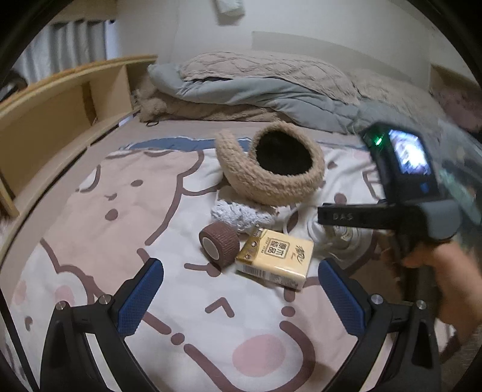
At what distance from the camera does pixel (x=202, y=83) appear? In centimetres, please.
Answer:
52cm
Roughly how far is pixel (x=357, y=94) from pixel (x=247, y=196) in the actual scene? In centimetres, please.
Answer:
69cm
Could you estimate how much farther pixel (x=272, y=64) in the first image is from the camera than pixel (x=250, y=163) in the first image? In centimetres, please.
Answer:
32cm
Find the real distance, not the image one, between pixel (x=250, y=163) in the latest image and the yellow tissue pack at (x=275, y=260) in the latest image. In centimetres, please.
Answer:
11cm
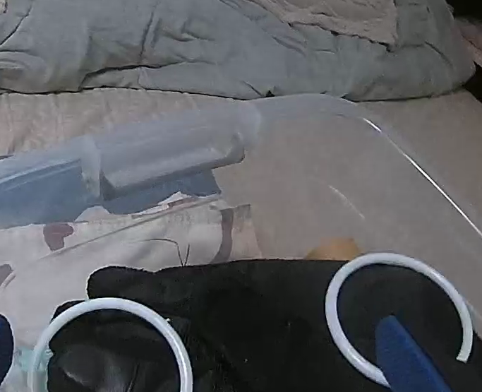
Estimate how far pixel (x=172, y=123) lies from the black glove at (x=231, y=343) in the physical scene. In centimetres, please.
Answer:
11cm
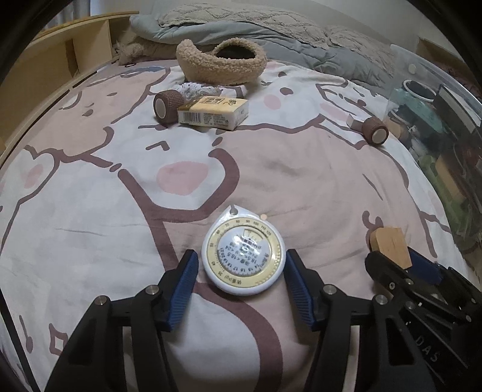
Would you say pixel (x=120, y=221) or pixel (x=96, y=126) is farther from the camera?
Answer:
pixel (x=96, y=126)
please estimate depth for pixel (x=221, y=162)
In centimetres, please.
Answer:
16cm
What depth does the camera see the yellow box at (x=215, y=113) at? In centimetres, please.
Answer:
18cm
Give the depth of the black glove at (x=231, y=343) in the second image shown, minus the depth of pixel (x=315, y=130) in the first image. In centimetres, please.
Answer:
-36cm
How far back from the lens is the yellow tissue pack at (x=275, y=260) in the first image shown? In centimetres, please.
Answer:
18cm
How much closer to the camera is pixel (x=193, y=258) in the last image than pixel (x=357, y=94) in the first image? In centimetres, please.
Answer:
41cm
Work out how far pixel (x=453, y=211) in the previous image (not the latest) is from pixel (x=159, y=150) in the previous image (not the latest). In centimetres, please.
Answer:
17cm
